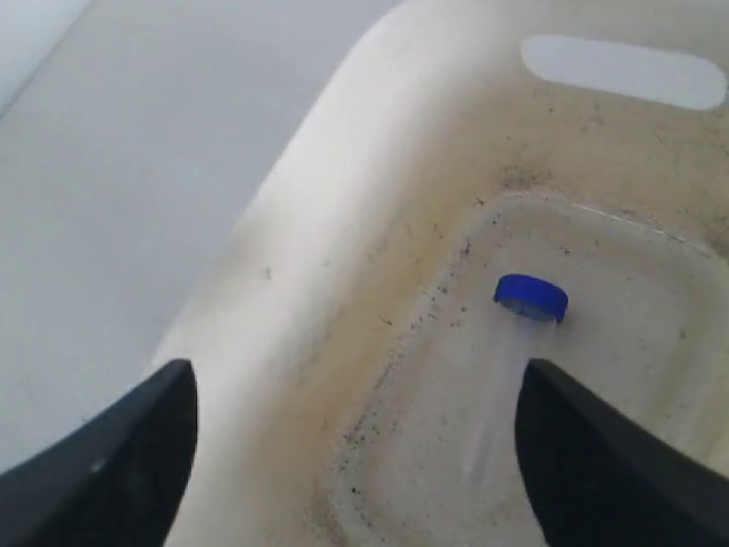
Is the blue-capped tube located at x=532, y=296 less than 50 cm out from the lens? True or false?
true
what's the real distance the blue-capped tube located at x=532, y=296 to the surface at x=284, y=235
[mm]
roughly 137 mm
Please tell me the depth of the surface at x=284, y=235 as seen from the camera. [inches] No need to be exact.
roughly 9 in
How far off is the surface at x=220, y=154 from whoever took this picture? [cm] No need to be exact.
roughly 46 cm
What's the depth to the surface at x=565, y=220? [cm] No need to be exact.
roughly 31 cm
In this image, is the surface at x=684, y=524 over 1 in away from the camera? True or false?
true
